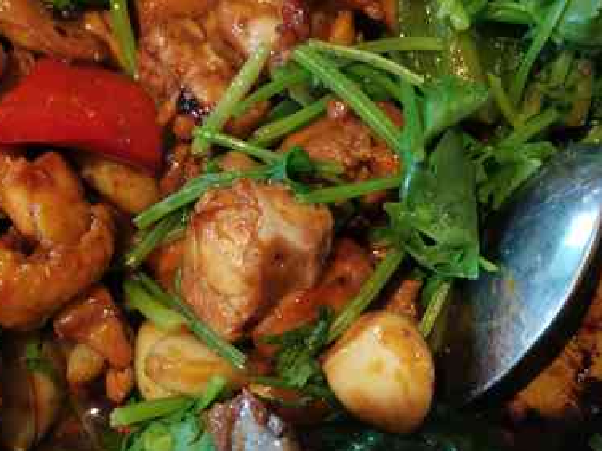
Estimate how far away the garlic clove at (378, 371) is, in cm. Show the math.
Edge pixels: (384, 310), (385, 430)
Real size ≈ 2.6 cm
Size in the image = √((385 − 384)² + (430 − 310)²) = 120 px
Focal length ≈ 1120 px
Distance = focal length × real size / size in the image = 1120 × 2.6 / 120 = 24.3 cm
